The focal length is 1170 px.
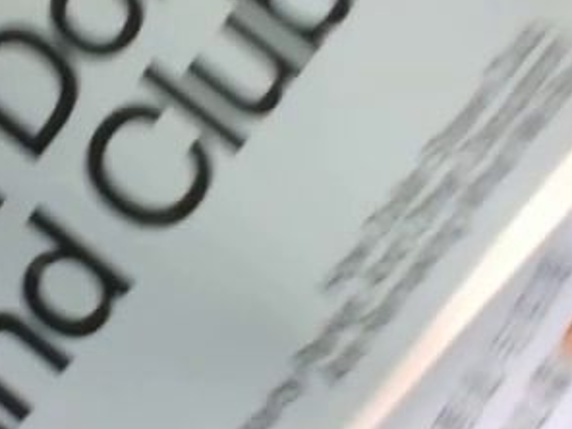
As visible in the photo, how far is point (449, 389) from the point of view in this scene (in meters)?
0.226

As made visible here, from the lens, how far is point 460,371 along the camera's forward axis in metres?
0.227

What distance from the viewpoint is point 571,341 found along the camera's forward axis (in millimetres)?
226

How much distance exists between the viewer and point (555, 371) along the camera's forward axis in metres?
0.223
